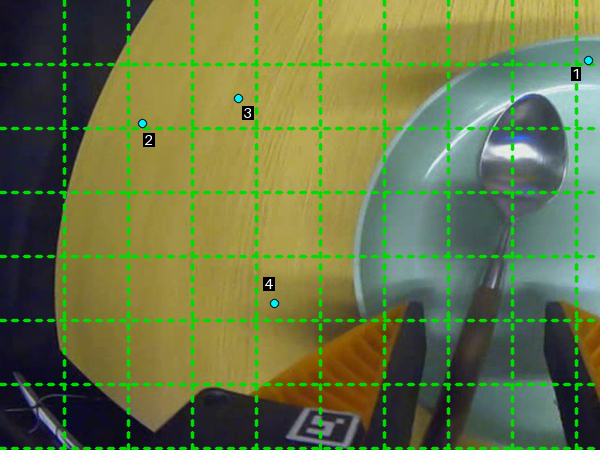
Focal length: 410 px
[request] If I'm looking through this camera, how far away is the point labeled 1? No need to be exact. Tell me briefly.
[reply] Around 14 centimeters.
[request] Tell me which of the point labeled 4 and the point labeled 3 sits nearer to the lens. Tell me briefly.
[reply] The point labeled 4 is nearer the lens.
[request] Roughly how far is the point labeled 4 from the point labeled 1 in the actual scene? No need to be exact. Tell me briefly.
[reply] About 22 centimeters, straight-line.
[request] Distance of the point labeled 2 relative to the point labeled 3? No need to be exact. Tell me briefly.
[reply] Around 13 centimeters, point to point.
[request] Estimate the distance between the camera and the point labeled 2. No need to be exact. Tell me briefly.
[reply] Looks like 36 centimeters.
